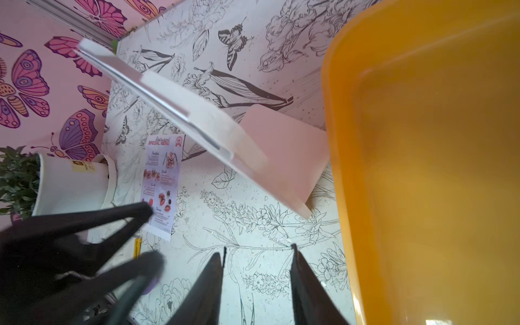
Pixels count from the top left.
I'm aiming for the yellow tray at (421, 69): left or right from here?
right
I'm aiming for the white DIM SUM INN menu at (161, 172): left or right from here?
left
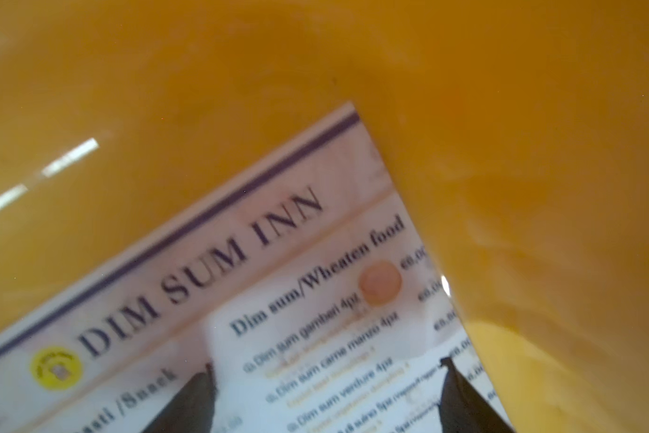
I'm aiming for the white DIM SUM INN menu at (285, 284): left or right from here?
left
